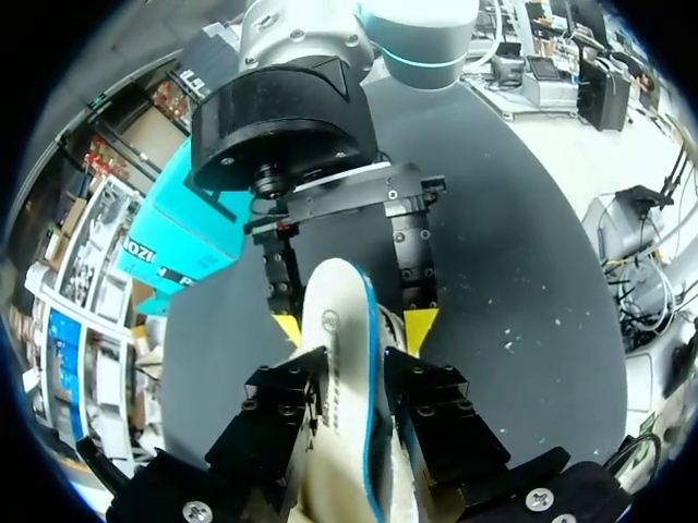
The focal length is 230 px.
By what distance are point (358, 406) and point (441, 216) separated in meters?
0.17

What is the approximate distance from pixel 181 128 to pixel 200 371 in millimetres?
4309

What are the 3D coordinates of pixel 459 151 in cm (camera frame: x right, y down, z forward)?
(11.9, -13.0, 21.8)

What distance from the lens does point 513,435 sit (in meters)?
0.10

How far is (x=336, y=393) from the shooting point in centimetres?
11.2

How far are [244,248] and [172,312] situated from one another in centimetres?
25.0

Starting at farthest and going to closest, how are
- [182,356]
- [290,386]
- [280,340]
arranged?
1. [182,356]
2. [280,340]
3. [290,386]

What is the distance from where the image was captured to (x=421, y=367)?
3.54 inches

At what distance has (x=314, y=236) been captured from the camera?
252 millimetres

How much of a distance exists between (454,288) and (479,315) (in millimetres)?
29

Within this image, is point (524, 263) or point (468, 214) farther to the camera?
point (468, 214)

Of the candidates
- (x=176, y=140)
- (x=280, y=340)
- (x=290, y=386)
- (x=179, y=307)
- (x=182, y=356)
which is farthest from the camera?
(x=176, y=140)

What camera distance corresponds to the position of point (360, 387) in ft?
0.35

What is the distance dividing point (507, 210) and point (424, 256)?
121 mm

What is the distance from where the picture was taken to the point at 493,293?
0.489ft

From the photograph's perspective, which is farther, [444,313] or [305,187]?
[444,313]

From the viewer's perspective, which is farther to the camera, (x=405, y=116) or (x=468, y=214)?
(x=405, y=116)

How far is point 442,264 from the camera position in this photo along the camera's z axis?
177mm

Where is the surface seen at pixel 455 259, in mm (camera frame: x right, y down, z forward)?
(81, -6, 174)

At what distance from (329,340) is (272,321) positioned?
133 mm

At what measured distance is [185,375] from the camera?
0.878ft

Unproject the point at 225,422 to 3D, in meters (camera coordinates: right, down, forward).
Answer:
(-0.158, 0.189, 0.201)

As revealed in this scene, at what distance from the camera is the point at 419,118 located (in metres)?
0.27
